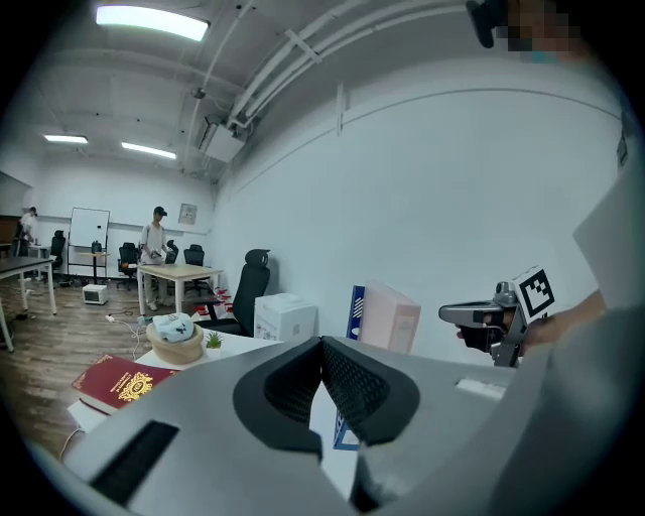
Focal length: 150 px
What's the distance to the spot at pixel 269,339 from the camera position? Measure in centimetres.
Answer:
81.8
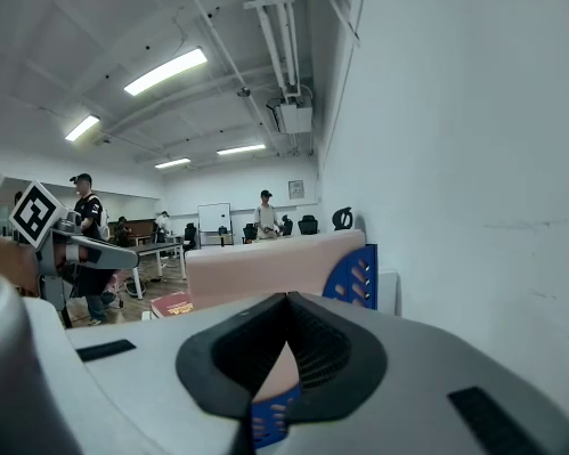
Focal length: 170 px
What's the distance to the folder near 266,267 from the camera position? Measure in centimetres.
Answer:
19.3
